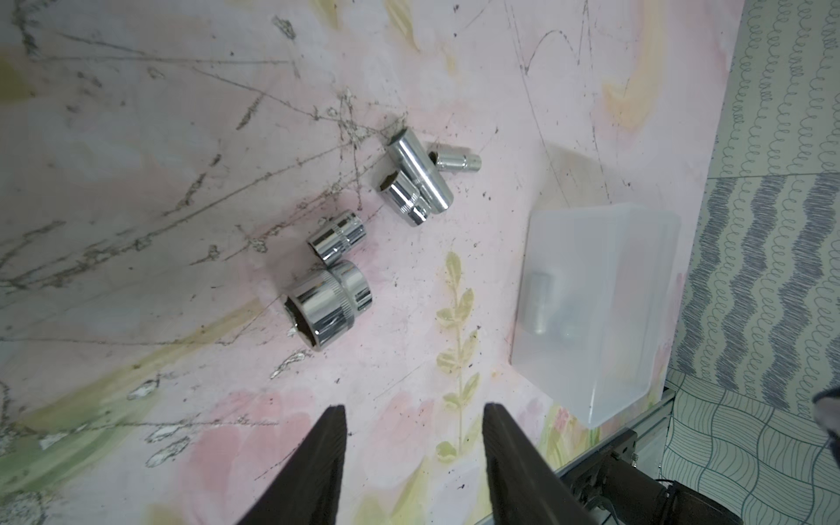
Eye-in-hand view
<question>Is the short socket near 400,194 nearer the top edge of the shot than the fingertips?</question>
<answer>Yes.</answer>
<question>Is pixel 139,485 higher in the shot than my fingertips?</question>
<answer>No.</answer>
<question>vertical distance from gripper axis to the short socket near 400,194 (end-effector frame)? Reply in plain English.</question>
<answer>On the wrist cam picture, the short socket near 400,194 is away from where the fingers aim, vertically, by 0.05 metres up.</answer>
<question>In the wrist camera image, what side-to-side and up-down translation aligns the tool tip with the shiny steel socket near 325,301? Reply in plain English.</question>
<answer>The sideways and vertical offset from the gripper's axis to the shiny steel socket near 325,301 is 0.04 metres to the left and 0.01 metres up.</answer>
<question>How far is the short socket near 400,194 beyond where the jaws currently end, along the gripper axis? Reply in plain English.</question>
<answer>Counting only the direction the gripper points, the short socket near 400,194 is ahead of the jaw tips by 0.09 metres.</answer>
